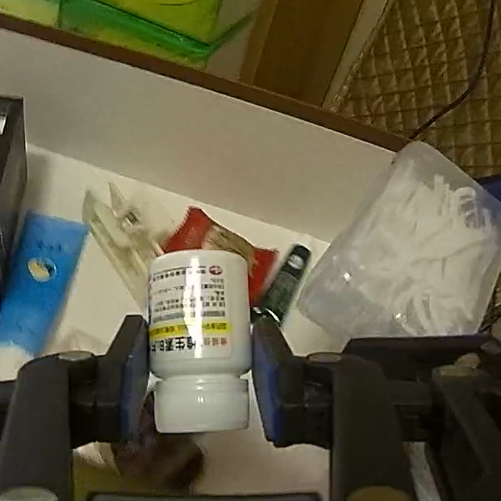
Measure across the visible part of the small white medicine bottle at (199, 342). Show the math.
True span ≈ 4.5 cm
Endpoints: (195, 249), (203, 432)
Span in pixels = sqrt((203 - 195)^2 + (432 - 249)^2) = 183 px
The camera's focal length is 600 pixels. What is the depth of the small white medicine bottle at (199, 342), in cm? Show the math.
Depth = focal length * true span / span in pixels = 600 * 4.5 / 183 = 14.8 cm
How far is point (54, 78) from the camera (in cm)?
39.2
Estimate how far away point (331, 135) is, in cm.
36.3
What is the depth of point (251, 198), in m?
0.422
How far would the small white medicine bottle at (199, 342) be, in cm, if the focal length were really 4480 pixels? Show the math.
Depth = focal length * true span / span in pixels = 4480 * 4.5 / 183 = 110.2 cm
